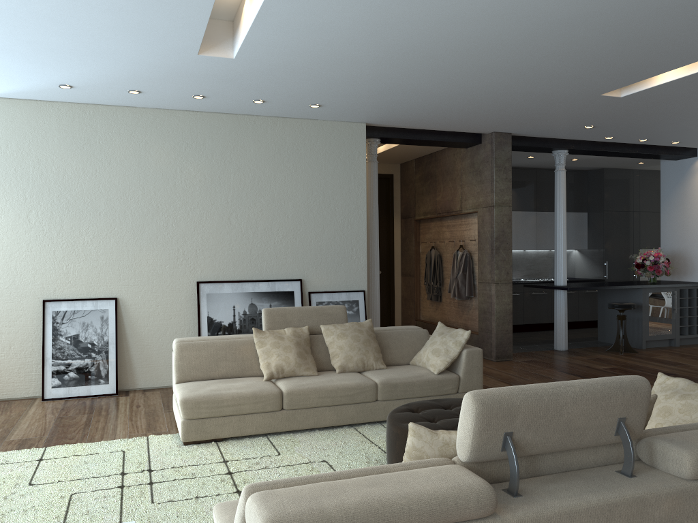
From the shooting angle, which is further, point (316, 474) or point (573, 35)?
point (573, 35)

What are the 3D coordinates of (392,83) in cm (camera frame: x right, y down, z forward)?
(41, -165, 558)

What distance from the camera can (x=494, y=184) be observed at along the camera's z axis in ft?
25.8

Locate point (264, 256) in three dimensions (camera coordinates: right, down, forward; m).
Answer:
(-0.96, -0.06, 6.85)

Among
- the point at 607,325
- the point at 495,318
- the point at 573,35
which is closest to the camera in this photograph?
the point at 573,35

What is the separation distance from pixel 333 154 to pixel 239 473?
4196mm

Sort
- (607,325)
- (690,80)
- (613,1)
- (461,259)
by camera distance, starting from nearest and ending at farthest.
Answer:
(613,1) → (690,80) → (461,259) → (607,325)

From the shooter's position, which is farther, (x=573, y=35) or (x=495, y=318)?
(x=495, y=318)

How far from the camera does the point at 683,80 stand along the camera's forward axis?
557cm

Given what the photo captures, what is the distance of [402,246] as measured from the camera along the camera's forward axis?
34.6ft

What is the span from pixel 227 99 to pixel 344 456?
3741 mm

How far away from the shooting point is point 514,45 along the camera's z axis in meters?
4.58

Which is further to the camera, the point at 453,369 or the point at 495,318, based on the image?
the point at 495,318

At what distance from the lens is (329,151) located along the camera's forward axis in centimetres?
710

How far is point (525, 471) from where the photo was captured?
2.24 m

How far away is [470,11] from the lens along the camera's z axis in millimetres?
3927

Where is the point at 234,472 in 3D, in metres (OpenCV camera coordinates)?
(-0.74, 1.36, 3.89)

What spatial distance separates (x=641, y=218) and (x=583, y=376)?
5942 millimetres

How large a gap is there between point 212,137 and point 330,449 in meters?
3.81

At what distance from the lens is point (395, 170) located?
10.6 metres

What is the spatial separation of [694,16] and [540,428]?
3355 mm

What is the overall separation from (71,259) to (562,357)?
20.2 ft

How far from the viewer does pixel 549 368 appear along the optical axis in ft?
24.4
